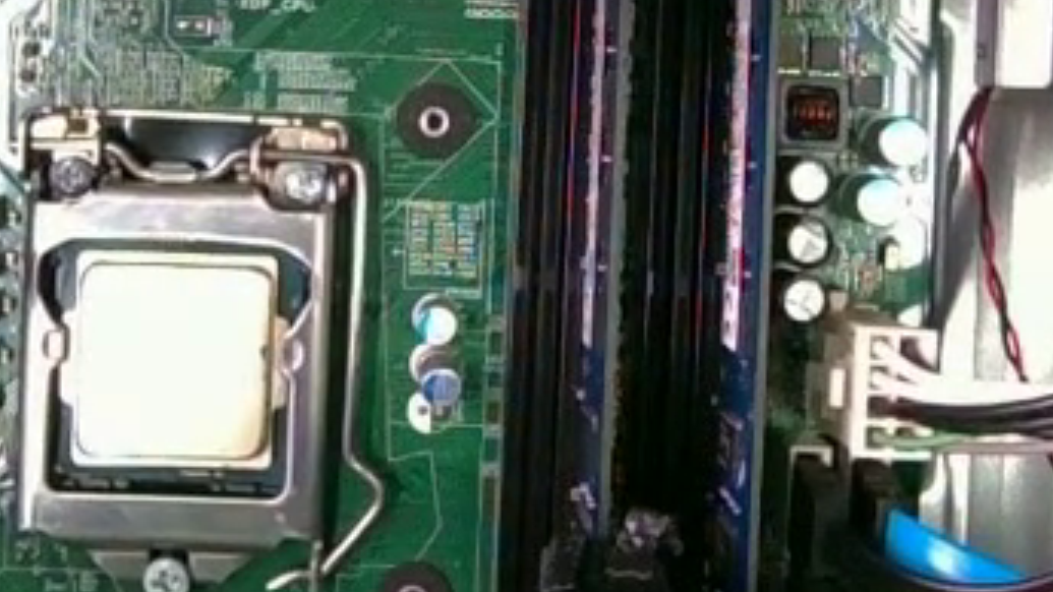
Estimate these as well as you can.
For the processor socket to end up horizontally centred in the image, which way sideways does it need to move?
=> Right.
In this gripper camera view, is the processor socket too wide to fit between fingers that open to 5 cm?
=> No.
